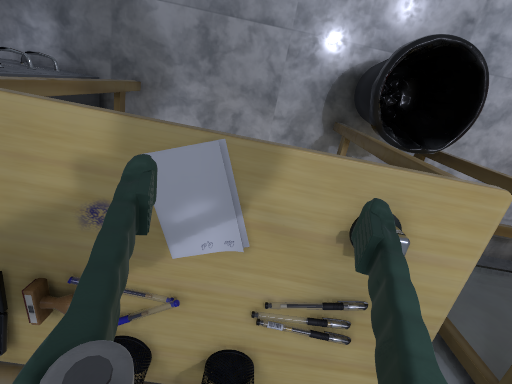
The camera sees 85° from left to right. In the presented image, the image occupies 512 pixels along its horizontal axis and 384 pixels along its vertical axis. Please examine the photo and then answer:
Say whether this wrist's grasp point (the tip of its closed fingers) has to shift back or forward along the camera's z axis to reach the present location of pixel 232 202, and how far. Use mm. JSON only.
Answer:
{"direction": "forward", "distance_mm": 179}

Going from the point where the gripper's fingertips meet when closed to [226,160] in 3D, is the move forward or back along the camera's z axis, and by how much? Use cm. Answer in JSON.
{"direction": "forward", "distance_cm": 16.6}

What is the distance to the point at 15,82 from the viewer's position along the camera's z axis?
0.49 metres

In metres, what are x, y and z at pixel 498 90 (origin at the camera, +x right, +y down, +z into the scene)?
(0.873, -0.365, 1.015)

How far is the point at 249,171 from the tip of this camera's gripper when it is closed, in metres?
0.17

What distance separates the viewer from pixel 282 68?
3.260 ft

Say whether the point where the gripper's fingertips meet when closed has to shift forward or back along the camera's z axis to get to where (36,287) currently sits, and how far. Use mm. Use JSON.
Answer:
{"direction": "forward", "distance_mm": 212}

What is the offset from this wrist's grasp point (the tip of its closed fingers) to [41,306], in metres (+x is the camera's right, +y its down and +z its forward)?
(-0.304, 0.157, 0.220)

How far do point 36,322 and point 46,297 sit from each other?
0.04 meters

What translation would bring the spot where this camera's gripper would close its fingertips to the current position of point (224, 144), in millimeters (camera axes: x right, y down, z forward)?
(-40, -61, 159)

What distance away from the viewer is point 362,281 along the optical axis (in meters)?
0.41

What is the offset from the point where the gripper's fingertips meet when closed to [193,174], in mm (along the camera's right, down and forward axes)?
(-80, -26, 172)

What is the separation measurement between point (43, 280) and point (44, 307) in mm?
37

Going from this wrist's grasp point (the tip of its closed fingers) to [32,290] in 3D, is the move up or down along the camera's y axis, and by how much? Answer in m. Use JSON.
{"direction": "down", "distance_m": 0.129}

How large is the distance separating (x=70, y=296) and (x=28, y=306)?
53mm

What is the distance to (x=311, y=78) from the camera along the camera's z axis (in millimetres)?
1005

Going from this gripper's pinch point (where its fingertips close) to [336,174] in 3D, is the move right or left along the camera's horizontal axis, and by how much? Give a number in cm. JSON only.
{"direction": "right", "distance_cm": 9.7}

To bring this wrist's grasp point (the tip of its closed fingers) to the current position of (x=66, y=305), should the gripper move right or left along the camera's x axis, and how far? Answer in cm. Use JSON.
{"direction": "left", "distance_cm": 26.5}

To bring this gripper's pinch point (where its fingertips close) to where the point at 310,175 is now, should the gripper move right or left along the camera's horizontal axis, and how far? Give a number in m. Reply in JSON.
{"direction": "right", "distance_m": 0.065}

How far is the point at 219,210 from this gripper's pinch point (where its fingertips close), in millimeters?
196
